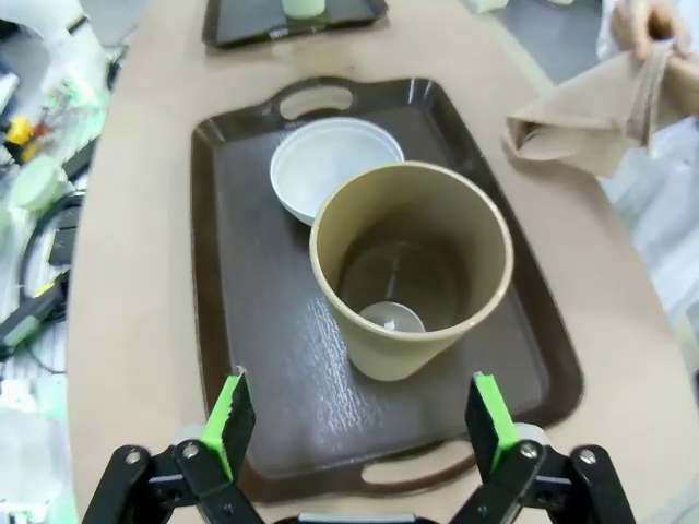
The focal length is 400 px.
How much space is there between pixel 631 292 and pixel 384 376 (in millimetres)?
263

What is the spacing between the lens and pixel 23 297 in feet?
1.604

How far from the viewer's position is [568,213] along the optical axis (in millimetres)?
364

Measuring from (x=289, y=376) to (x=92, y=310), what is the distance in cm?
21.6

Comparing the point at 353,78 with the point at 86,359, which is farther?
the point at 353,78

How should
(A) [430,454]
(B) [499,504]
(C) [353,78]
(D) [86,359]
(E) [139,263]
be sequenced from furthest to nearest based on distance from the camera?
(C) [353,78]
(E) [139,263]
(D) [86,359]
(A) [430,454]
(B) [499,504]

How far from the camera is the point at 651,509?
0.232m

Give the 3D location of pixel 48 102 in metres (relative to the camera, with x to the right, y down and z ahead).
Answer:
(-0.681, -0.376, 0.635)

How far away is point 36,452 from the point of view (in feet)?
1.147

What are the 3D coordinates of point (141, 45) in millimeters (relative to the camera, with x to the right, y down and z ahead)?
(-373, -395, 543)

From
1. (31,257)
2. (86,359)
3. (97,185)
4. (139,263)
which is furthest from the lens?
(31,257)

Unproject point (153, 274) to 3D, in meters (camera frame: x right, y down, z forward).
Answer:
(-0.192, 0.003, 0.346)

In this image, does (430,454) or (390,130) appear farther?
(390,130)

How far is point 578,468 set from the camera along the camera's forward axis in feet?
0.254

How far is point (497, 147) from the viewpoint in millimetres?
402

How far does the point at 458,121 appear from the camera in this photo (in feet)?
1.277

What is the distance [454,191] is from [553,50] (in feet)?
7.872

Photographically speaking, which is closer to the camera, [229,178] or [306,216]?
[306,216]

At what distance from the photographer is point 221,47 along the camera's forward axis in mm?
497

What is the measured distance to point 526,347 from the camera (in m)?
0.302

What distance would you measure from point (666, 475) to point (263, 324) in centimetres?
39.3

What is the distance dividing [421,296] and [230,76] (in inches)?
15.63

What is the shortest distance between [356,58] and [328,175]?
0.764 ft
